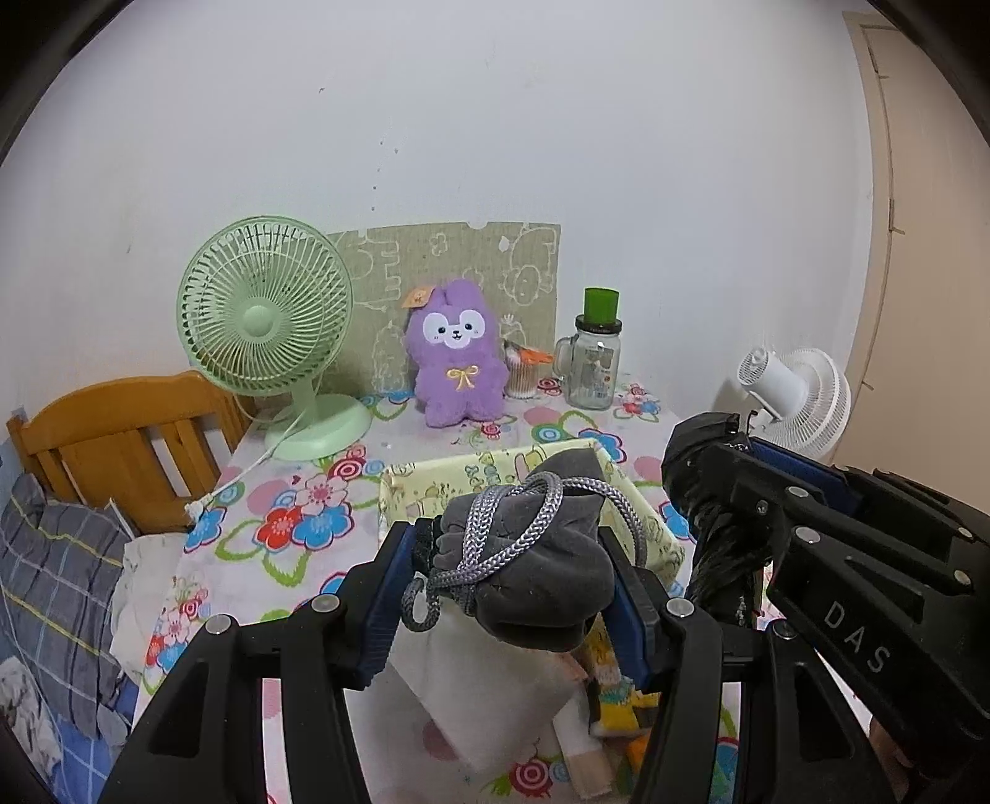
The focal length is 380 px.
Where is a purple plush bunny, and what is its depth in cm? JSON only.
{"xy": [455, 359], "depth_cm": 52.0}
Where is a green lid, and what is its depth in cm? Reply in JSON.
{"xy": [601, 306], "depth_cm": 51.4}
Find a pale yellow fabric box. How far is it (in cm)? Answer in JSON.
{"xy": [434, 489], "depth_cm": 31.8}
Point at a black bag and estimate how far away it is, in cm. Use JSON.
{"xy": [724, 538], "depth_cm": 12.2}
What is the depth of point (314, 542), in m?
0.351
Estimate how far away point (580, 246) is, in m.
0.586
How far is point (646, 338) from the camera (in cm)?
70.3
